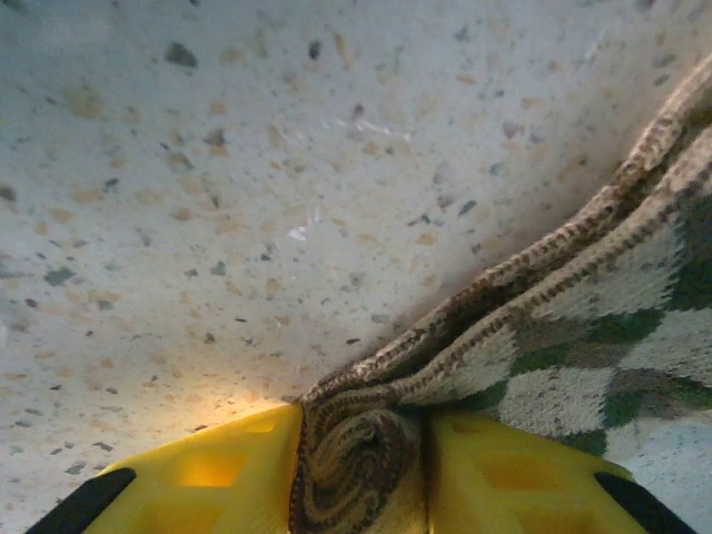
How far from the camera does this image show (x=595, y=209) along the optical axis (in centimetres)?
6.8

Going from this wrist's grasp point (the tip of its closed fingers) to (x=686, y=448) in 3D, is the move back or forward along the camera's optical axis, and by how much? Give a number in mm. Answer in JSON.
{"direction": "forward", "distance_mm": 63}

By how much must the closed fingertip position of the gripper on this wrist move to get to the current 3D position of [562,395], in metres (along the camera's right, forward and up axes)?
(0.047, 0.007, 0.004)

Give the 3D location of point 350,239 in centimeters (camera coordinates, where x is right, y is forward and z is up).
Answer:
(-0.1, 6.4, 0.4)

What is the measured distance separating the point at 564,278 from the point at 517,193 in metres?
0.018

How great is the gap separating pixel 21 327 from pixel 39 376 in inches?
0.46

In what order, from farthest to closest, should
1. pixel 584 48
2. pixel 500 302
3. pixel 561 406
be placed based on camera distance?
pixel 561 406
pixel 500 302
pixel 584 48

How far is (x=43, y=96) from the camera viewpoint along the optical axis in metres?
0.044

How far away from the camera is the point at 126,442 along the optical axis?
0.086 meters

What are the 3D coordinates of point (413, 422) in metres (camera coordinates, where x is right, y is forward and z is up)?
(0.011, 0.083, -0.030)

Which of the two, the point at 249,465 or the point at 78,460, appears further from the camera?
the point at 78,460

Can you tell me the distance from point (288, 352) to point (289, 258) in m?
0.022

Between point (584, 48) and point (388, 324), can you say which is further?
point (388, 324)

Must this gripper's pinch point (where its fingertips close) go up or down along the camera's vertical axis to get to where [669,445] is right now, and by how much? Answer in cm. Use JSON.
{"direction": "down", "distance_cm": 2.9}

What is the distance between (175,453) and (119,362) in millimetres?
18

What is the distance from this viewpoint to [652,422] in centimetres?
12.2

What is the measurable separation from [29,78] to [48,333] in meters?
0.038

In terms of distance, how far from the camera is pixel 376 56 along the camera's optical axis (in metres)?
0.048

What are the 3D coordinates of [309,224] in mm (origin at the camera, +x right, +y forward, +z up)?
(-6, 61, 6)

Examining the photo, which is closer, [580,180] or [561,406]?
[580,180]

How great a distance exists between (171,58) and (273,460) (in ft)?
0.184

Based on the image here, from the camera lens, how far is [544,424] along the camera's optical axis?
0.346 feet

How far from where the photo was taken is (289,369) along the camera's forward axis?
0.266ft

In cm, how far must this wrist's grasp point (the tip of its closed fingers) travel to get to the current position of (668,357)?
7.0

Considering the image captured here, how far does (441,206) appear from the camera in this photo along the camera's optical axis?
0.063m

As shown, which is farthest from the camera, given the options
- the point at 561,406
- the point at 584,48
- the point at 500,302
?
the point at 561,406

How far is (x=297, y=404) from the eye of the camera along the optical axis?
0.286ft
